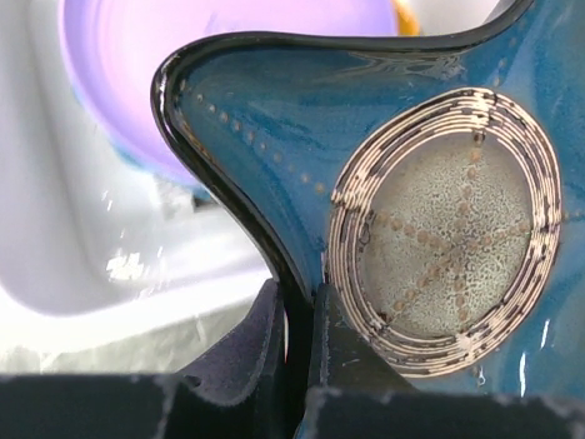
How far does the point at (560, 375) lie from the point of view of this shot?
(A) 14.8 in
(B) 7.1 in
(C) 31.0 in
B
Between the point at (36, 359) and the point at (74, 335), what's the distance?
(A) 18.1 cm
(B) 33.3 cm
A
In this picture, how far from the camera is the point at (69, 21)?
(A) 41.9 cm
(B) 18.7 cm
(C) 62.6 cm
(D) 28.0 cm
D
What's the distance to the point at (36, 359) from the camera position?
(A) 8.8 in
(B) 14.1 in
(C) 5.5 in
B
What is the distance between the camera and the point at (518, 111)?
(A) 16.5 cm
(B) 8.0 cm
A
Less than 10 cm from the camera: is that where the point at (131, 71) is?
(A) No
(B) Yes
A
